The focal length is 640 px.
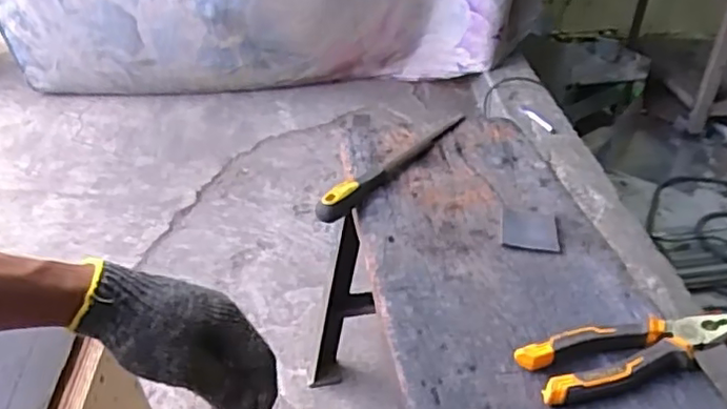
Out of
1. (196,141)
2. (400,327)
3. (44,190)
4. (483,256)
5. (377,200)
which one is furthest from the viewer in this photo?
(196,141)

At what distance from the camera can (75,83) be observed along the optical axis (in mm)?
1768

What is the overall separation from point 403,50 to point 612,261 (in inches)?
53.06

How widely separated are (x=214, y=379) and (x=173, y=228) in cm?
95.5

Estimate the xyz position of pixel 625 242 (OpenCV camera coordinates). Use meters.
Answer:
(0.469, 0.067, 1.134)

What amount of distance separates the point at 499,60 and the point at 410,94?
11.65 inches

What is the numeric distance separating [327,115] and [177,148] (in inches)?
15.85

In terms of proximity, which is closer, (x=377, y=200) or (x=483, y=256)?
(x=483, y=256)

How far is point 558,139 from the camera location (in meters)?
1.40

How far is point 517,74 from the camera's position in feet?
5.50

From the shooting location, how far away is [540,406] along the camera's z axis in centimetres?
49.5

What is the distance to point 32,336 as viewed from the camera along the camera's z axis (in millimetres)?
704

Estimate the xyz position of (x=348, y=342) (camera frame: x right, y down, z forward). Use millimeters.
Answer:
(-24, 231, 1091)

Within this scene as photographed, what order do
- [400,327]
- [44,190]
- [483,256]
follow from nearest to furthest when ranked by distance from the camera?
[400,327] → [483,256] → [44,190]

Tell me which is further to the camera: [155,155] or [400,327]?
[155,155]

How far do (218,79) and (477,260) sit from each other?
1.32 metres

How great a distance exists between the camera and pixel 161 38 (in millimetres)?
1670

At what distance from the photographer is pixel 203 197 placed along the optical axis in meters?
1.46

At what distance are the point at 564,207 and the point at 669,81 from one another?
1.88 metres

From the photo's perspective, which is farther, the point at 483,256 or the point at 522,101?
the point at 522,101

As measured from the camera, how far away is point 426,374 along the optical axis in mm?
516

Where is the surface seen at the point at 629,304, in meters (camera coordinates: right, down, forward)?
(0.240, 0.090, 0.574)

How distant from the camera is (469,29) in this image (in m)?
1.74
